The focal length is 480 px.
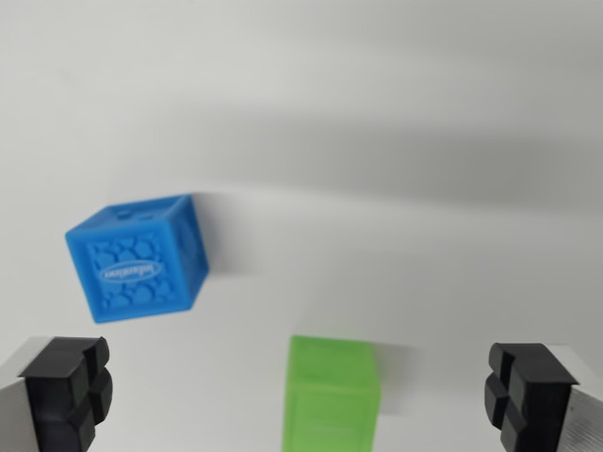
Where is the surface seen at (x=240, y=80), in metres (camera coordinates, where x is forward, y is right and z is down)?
(0.272, -0.039, -0.084)

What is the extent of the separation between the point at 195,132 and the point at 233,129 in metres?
0.022

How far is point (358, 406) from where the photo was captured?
0.913 feet

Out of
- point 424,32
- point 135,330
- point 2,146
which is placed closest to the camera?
point 424,32

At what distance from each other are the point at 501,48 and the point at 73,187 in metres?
0.262

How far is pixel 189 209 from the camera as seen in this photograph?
28.6 centimetres

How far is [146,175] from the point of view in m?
0.289

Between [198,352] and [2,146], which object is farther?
[198,352]

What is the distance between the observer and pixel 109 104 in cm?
27.7

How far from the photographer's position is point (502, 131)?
280 mm

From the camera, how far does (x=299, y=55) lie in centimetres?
26.8

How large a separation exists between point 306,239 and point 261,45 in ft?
0.383

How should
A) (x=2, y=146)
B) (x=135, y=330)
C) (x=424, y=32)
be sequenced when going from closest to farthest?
(x=424, y=32), (x=2, y=146), (x=135, y=330)

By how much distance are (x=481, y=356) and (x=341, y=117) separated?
0.186 m

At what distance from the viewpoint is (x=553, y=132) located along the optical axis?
280mm

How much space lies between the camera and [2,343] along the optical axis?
32.4 centimetres

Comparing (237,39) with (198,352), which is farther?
(198,352)

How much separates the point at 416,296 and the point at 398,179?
3.12 inches

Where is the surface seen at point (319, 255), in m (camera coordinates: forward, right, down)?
(0.304, 0.007, 0.018)

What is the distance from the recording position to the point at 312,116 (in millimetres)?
278

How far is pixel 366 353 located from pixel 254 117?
6.48 inches

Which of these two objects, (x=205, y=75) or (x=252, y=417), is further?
(x=252, y=417)

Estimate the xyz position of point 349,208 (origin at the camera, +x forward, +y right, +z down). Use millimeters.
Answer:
(294, 25, -12)
